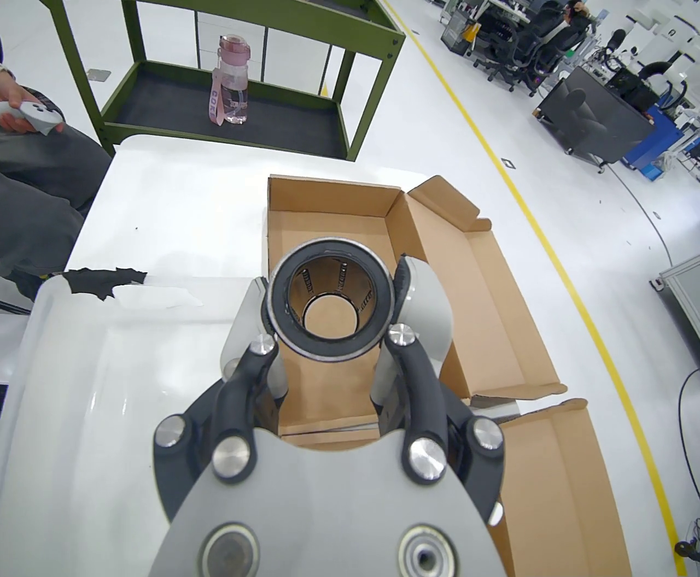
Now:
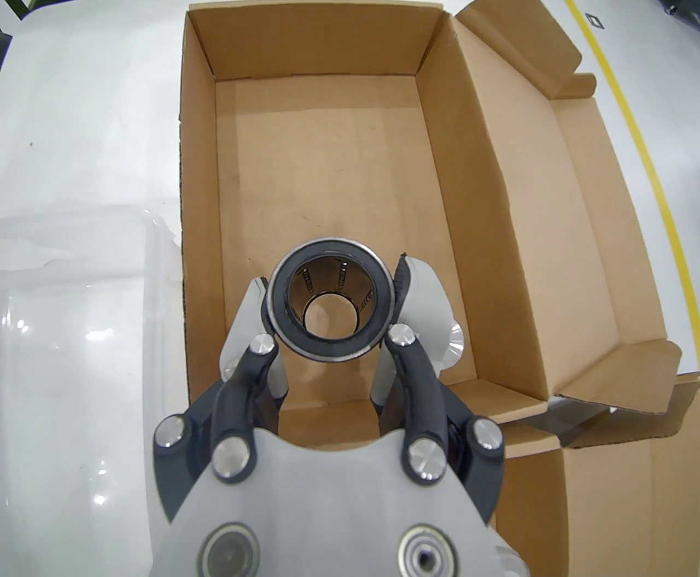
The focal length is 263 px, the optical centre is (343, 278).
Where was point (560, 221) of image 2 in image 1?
[471, 302]
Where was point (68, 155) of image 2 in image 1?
[165, 242]
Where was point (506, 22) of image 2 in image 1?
[434, 195]
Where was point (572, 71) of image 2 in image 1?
[475, 217]
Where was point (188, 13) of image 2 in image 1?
[269, 178]
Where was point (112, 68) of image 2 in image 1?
[199, 191]
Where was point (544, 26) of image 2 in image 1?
[455, 196]
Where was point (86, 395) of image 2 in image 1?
[161, 407]
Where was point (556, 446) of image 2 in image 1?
hidden
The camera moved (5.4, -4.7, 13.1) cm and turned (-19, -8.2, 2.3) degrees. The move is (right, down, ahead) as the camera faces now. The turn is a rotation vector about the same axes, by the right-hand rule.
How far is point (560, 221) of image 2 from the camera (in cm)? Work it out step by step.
Same point in image 1: (471, 302)
Lens distortion: too large to triangulate
Depth by eye ≈ 22.2 cm
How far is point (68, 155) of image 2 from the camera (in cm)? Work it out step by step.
Same point in image 1: (165, 242)
Lens distortion: too large to triangulate
Depth by eye ≈ 22.1 cm
